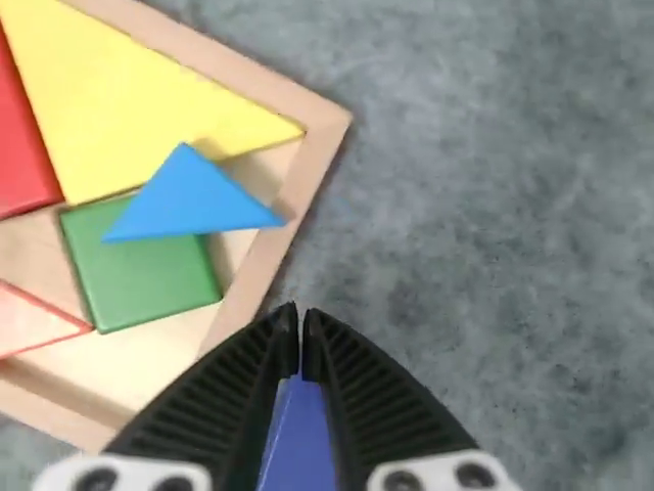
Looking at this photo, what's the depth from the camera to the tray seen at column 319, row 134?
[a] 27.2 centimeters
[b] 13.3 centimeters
[b] 13.3 centimeters
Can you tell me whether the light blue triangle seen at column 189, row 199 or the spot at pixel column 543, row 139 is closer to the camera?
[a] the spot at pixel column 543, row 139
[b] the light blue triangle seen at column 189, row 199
[b] the light blue triangle seen at column 189, row 199
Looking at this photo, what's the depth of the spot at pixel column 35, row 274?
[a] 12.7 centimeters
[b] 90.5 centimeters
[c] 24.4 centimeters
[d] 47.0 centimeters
[a] 12.7 centimeters
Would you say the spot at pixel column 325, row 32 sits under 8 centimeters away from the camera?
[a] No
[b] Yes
[a] No
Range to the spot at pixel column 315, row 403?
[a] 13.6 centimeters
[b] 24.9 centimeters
[a] 13.6 centimeters
